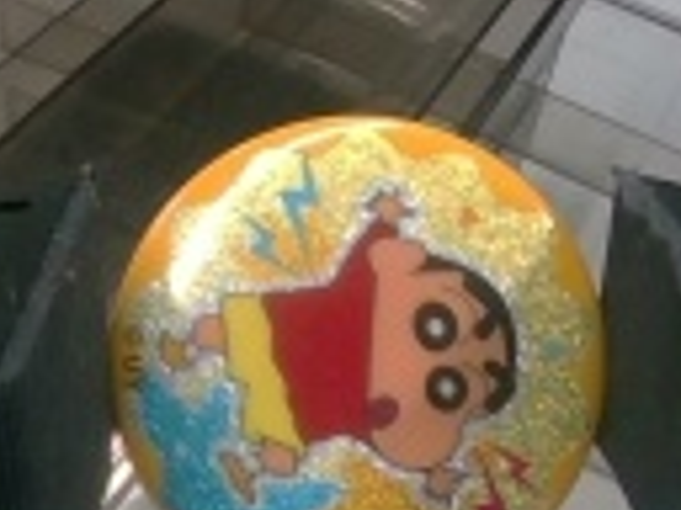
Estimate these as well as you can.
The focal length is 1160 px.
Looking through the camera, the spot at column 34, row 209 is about 4.0 inches away.
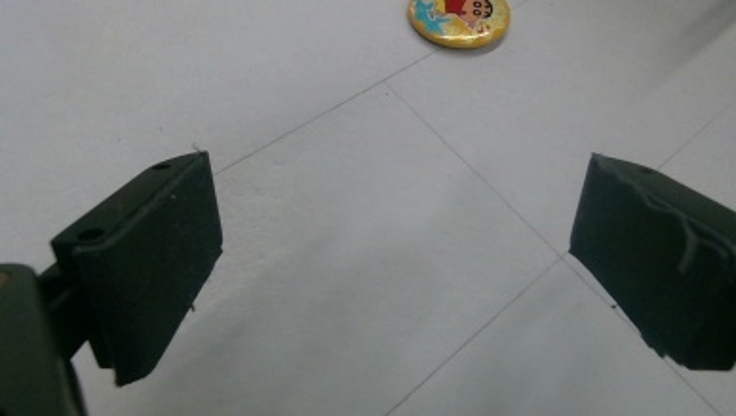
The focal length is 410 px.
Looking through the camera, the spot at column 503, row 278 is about 5.1 inches away.
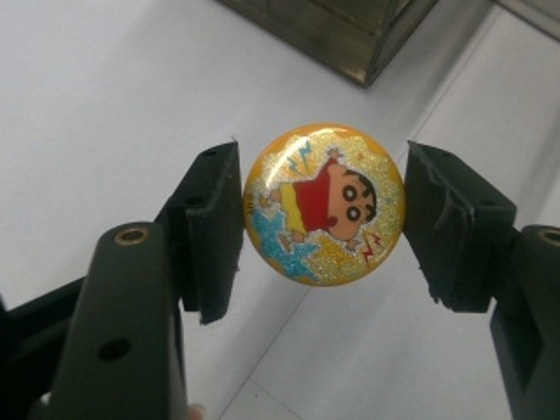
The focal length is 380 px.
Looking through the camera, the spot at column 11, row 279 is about 6.3 inches away.
